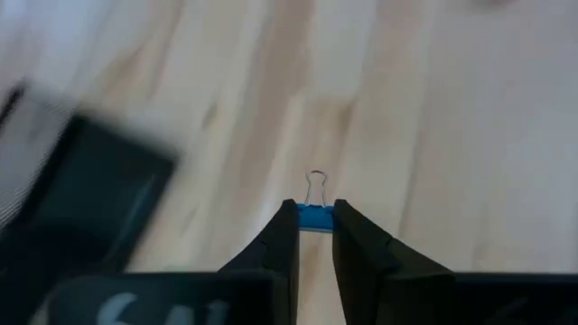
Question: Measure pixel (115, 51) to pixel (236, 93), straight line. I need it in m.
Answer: 0.121 m

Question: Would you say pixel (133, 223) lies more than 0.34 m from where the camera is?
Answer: no

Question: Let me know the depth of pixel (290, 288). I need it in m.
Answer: 0.063 m

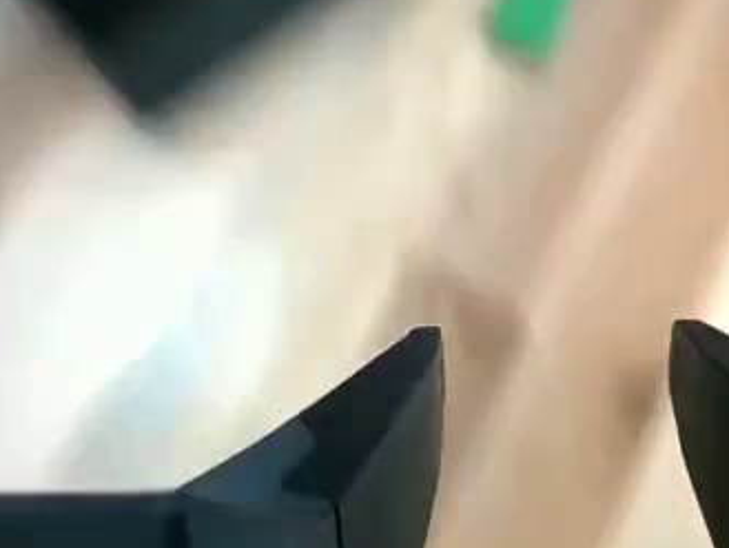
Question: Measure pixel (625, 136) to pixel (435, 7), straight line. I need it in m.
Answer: 0.069 m

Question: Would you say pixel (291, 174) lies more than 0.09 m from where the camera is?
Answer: yes

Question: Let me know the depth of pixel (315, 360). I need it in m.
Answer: 0.191 m

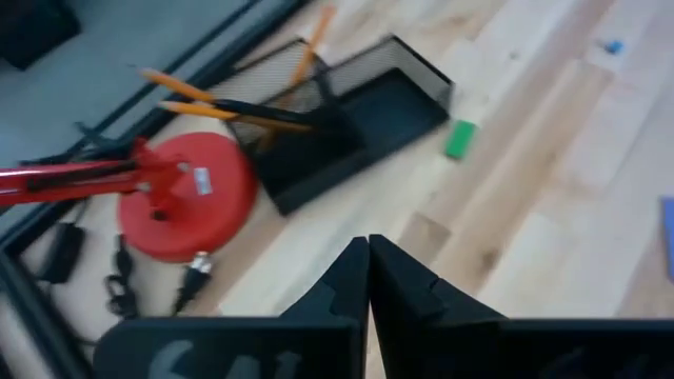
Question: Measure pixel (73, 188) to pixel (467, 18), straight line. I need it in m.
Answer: 0.468 m

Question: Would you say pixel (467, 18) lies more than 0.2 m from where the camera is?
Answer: yes

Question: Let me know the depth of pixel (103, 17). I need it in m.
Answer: 2.209 m

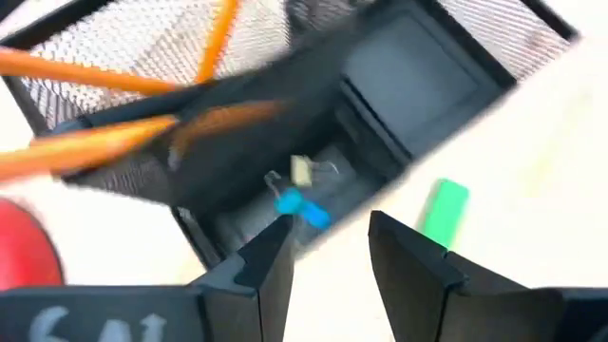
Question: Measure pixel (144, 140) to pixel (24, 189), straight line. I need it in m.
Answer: 0.157 m

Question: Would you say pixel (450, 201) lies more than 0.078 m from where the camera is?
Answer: yes

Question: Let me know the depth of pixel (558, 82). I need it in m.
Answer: 0.198 m

